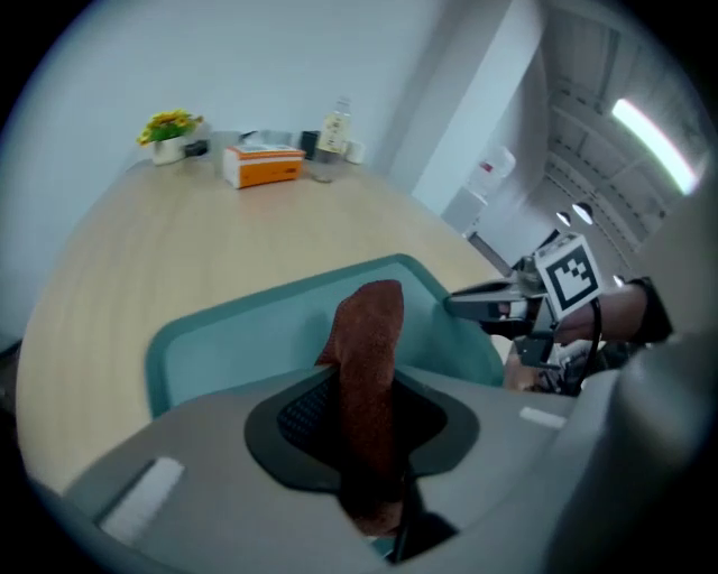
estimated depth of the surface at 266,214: 24.9 centimeters
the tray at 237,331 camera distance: 13.3 centimeters
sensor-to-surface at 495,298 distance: 17.0 centimeters
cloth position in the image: 370,338
